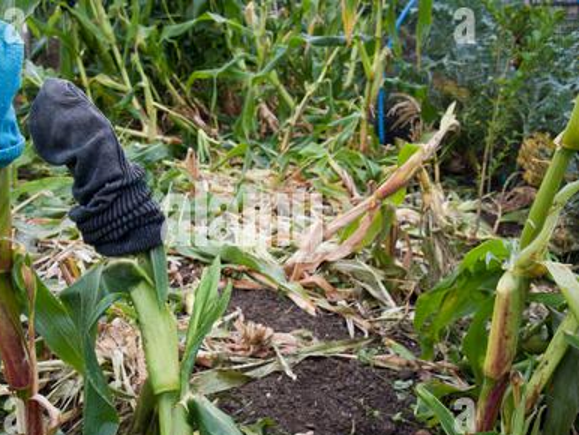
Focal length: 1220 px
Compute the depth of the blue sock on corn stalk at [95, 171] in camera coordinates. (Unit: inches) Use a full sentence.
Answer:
The blue sock on corn stalk at [95, 171] lies at roughly 51.4in from the camera.
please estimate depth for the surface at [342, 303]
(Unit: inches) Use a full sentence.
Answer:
Looking through the camera, the surface at [342, 303] is about 74.4in away.
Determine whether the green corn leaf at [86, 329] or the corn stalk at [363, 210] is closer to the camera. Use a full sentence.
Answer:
Between the corn stalk at [363, 210] and the green corn leaf at [86, 329], the nearer to the camera turns out to be the green corn leaf.
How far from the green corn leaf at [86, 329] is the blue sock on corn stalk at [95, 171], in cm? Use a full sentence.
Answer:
The Euclidean distance from the blue sock on corn stalk at [95, 171] to the green corn leaf at [86, 329] measures 17.6cm.
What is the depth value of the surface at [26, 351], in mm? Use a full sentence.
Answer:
The surface at [26, 351] has a depth from the camera of 1375mm.
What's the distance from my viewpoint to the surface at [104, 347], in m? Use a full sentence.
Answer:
The surface at [104, 347] appears at a camera distance of 1.690m.
